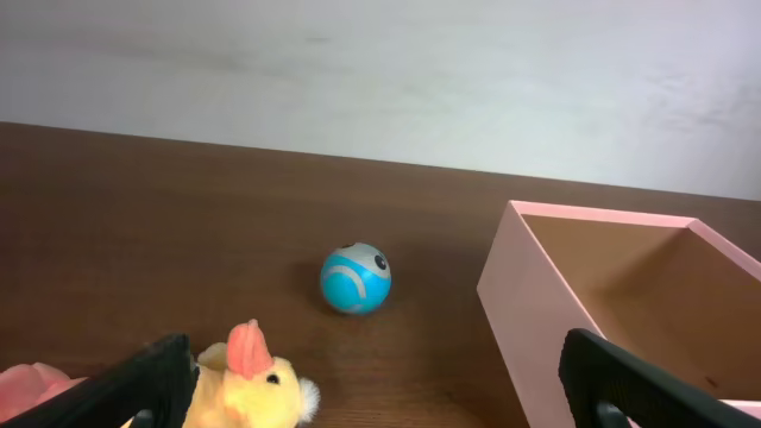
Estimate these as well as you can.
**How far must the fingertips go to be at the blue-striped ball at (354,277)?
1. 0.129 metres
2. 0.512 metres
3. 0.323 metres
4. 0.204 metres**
4

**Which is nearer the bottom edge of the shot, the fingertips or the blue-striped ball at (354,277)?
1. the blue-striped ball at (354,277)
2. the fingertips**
2

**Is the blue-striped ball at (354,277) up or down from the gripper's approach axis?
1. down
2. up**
1

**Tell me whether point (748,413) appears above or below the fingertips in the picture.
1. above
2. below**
2

